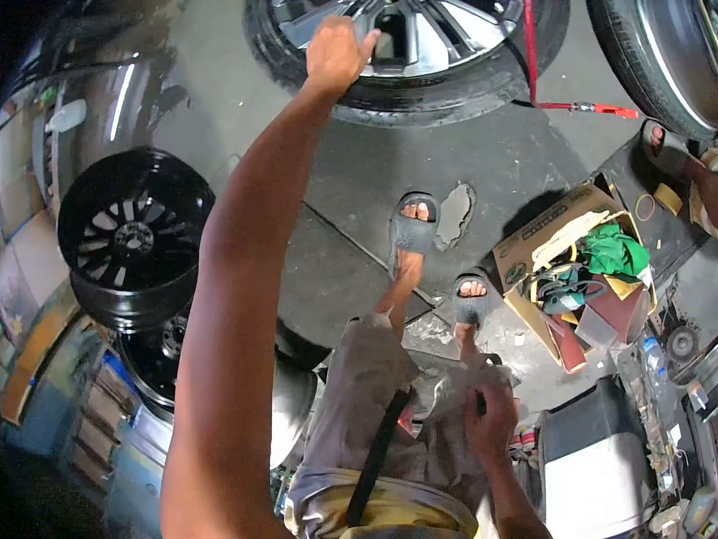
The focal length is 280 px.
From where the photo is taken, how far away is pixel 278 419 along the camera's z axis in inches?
34.76

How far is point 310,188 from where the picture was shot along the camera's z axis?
28.50 inches

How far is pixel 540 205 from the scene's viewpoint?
0.596 meters

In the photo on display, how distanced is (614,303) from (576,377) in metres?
0.764

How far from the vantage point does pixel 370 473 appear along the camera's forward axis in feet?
1.038

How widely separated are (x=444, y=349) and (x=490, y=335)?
18.5 centimetres

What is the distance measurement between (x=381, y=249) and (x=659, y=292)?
1.095 metres

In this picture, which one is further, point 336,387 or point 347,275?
point 347,275

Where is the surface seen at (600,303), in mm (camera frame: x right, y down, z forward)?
(560, 75, 467)

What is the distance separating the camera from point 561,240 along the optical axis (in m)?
0.443

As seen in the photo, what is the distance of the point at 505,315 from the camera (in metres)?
0.801

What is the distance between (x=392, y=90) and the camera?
1.270 feet

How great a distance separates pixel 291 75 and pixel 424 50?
9.13 inches

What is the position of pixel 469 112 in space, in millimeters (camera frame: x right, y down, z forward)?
(175, -266, 386)

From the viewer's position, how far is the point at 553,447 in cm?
90.1

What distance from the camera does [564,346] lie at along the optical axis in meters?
0.573

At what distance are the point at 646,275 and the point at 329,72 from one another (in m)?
0.729

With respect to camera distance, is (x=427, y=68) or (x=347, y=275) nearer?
(x=427, y=68)

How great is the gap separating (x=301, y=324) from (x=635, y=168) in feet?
4.075

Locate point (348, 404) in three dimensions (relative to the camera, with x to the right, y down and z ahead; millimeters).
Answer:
(-19, 187, 358)
